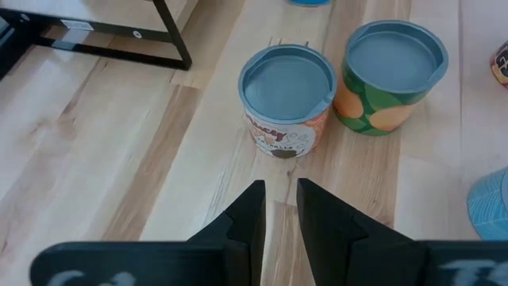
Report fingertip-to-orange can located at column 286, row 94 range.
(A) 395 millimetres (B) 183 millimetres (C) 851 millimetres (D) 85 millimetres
(D) 85 millimetres
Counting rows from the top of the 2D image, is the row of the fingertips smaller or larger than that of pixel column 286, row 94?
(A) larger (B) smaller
(A) larger
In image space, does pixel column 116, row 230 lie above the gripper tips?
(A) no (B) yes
(A) no
